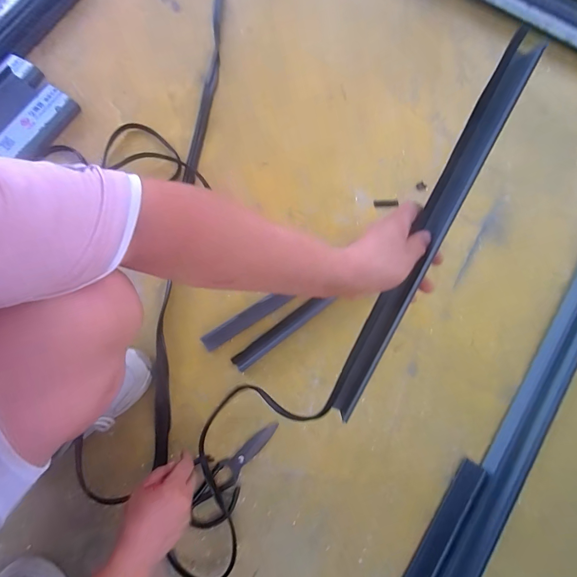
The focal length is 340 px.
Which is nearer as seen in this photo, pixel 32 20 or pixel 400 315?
pixel 400 315

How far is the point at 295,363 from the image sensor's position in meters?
0.628

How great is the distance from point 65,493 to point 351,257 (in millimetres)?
620

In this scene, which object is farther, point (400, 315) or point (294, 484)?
point (294, 484)

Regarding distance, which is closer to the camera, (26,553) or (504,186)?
(26,553)

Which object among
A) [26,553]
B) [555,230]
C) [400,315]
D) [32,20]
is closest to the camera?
[400,315]

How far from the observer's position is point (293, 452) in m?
0.586

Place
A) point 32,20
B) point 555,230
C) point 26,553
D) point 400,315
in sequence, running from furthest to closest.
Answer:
point 32,20, point 555,230, point 26,553, point 400,315

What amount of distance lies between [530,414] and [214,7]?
42.67 inches

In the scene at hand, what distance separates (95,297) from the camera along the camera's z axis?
26.7cm

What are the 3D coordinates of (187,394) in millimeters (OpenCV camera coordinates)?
(-176, 185, 596)

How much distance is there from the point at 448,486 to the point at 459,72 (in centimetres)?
86.1

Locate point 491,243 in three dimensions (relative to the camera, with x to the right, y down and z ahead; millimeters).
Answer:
(412, -92, 693)

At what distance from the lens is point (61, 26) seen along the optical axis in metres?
0.800

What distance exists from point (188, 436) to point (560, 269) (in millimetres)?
767

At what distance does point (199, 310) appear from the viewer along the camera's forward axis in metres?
0.644

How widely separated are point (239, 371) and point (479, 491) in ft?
1.471

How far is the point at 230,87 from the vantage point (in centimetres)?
79.4

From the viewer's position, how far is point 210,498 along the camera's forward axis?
1.859ft

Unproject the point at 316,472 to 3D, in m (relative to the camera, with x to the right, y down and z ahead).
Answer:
(0.047, 0.312, 0.580)

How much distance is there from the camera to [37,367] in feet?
0.810

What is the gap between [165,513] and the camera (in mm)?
434

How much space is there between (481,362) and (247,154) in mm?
623
